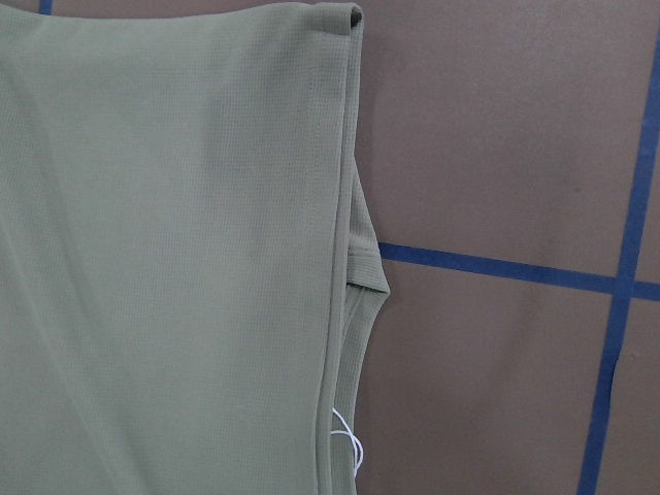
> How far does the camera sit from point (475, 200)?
0.286 meters
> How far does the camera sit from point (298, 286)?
0.296 meters
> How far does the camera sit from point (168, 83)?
0.311 meters
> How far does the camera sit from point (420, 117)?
0.289 meters
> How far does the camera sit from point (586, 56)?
0.276 meters
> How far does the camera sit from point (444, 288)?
0.288 meters
